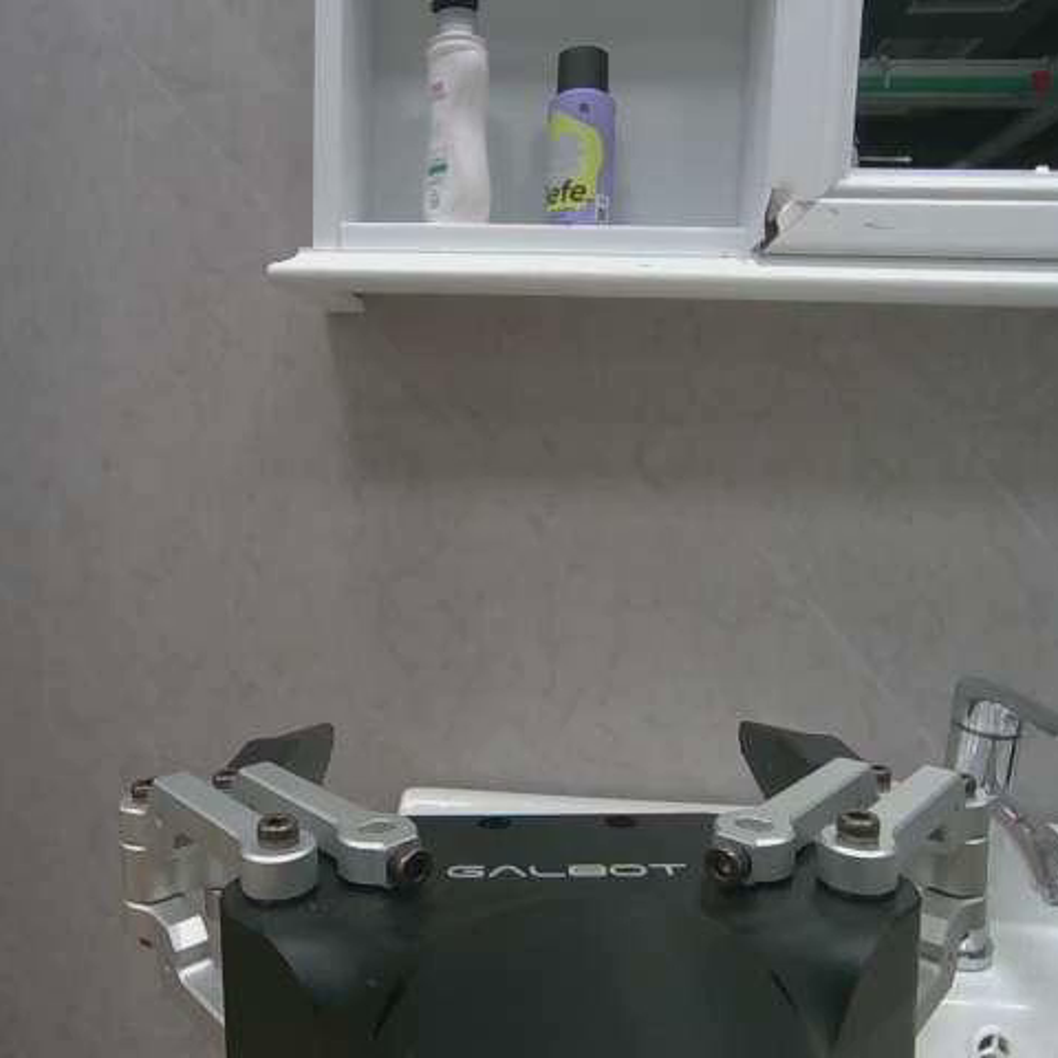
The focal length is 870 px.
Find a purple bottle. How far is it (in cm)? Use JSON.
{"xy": [576, 139], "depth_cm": 54.5}
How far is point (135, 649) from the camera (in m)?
0.68
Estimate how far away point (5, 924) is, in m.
0.72
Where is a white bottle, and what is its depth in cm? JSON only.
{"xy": [457, 109], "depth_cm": 54.1}
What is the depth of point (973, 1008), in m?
0.53
